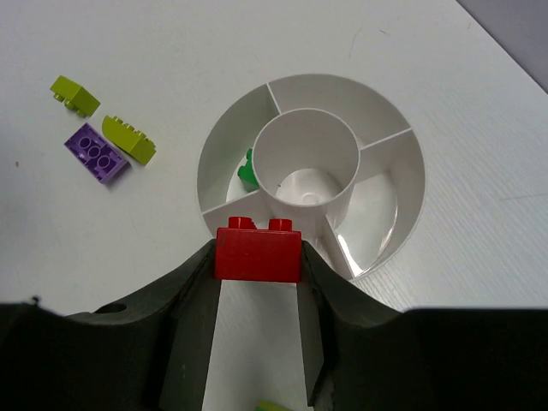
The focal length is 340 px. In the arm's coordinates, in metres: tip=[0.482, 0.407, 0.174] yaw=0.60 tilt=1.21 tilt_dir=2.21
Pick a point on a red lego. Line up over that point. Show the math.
Red lego: at (253, 254)
Going straight down, the gripper lands at: (260, 247)
Offset right in the image ≈ 0.001 m
Offset up in the image ≈ -0.007 m
Image right, in the arm's axes = (cos(yaw), sin(yaw)) = (cos(0.60), sin(0.60)) = (0.825, 0.565)
Image up, in the arm's axes = (-sin(yaw), cos(yaw)) = (-0.565, 0.825)
Move = offset right × image right + offset up × image up = 0.001 × (0.825, 0.565) + (-0.007) × (-0.565, 0.825) = (0.005, -0.005) m
New position = tip + move = (0.482, 0.407) + (0.005, -0.005) = (0.487, 0.402) m
Length of the move = √(0.005² + (-0.005)²) = 0.007 m
Lined up before the move (within 0.02 m)? 0.007 < 0.02, so yes
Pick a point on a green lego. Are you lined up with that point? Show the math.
Green lego: at (69, 92)
Going straight down, the gripper lands at: (260, 247)
Offset right in the image ≈ -0.215 m
Offset up in the image ≈ 0.188 m
Image right, in the arm's axes = (cos(yaw), sin(yaw)) = (cos(0.60), sin(0.60)) = (0.825, 0.565)
Image up, in the arm's axes = (-sin(yaw), cos(yaw)) = (-0.565, 0.825)
Move = offset right × image right + offset up × image up = -0.215 × (0.825, 0.565) + 0.188 × (-0.565, 0.825) = (-0.284, 0.034) m
New position = tip + move = (0.482, 0.407) + (-0.284, 0.034) = (0.198, 0.441) m
Length of the move = √((-0.284)² + 0.034²) = 0.286 m
Lined up (within 0.02 m)? 0.286 ≥ 0.02, so no
